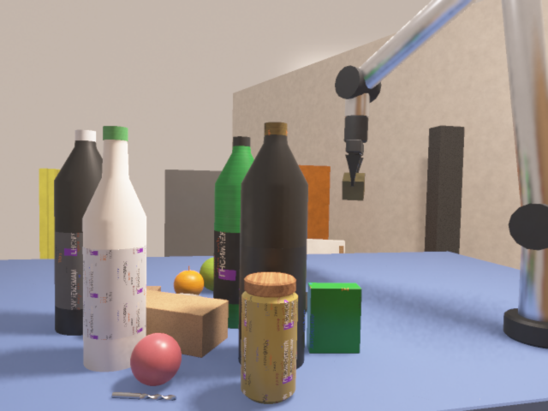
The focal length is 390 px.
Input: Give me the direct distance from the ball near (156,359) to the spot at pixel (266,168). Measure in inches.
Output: ~9.8 inches
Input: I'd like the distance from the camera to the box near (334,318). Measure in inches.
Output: ~21.3 inches
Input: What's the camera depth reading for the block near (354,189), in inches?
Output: ~34.1 inches
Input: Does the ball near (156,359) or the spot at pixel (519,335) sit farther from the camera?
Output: The spot at pixel (519,335)
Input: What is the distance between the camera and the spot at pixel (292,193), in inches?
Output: ~18.7 inches
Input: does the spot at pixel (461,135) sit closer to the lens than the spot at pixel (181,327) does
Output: Nope
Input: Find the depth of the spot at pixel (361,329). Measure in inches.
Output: ~25.2 inches
